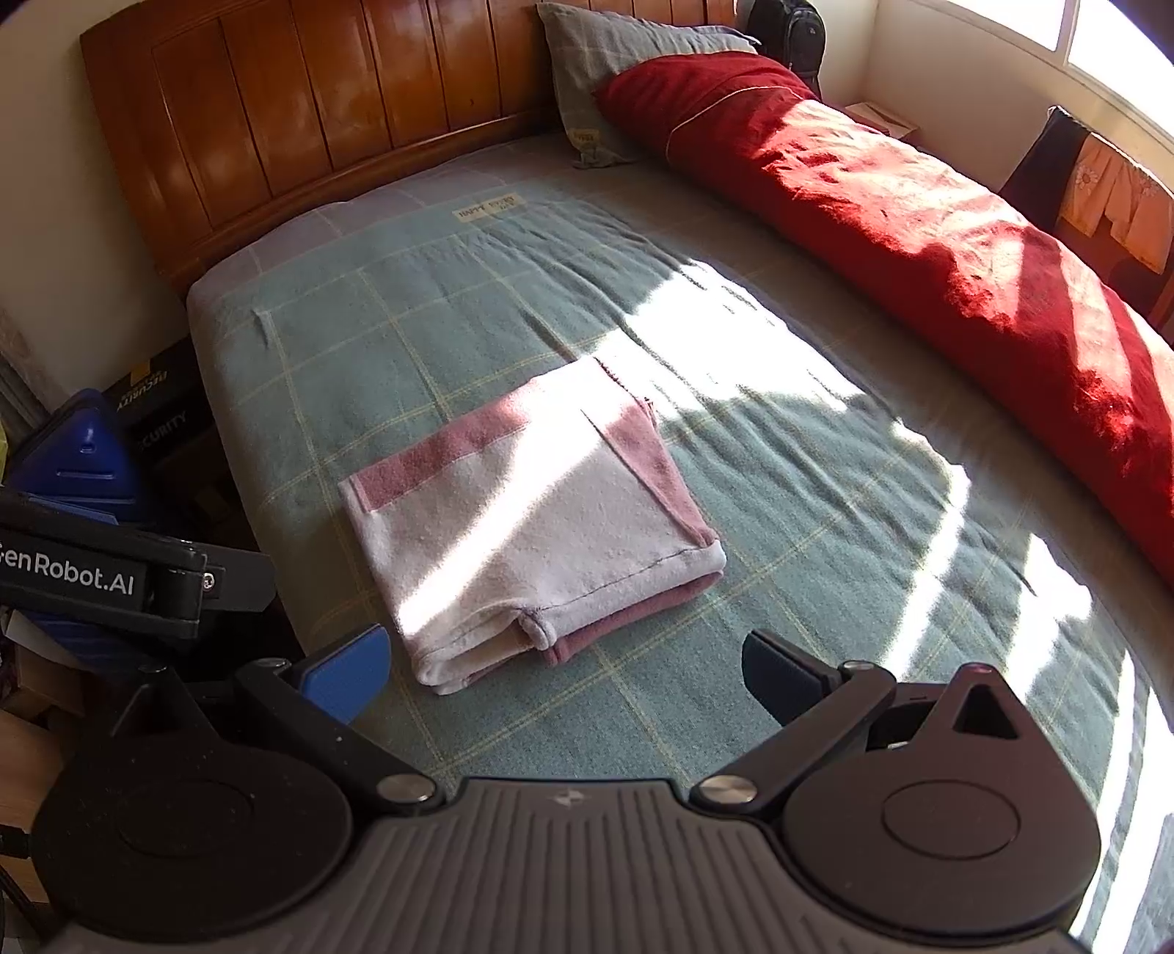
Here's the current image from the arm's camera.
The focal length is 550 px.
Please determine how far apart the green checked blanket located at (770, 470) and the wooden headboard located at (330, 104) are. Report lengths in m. 0.942 metres
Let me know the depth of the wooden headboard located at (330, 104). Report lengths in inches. 28.0 inches
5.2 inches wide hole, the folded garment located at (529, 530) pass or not No
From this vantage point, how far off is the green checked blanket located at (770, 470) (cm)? 50.5 centimetres
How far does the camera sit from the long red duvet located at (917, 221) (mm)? 593 millimetres
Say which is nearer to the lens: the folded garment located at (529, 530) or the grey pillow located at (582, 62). The folded garment
